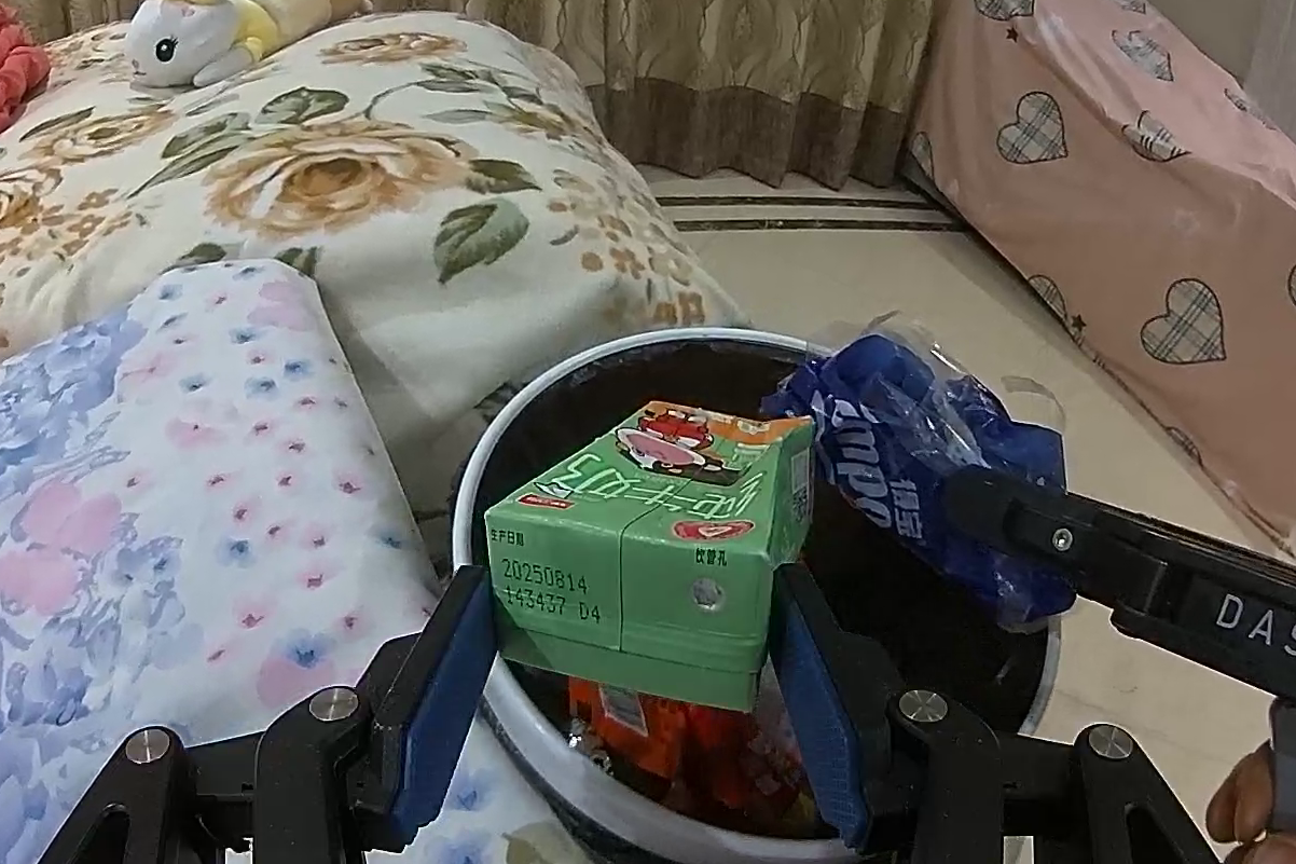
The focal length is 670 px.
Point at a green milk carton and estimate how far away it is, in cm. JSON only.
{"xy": [647, 552], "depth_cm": 10.0}
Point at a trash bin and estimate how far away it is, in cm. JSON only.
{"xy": [486, 479], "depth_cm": 19.8}
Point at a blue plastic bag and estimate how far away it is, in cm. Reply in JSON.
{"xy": [929, 456], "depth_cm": 15.8}
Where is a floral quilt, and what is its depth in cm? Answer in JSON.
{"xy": [66, 544], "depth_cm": 19.1}
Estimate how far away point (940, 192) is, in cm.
163.3
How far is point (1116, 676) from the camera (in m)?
0.691
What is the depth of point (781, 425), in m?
0.154
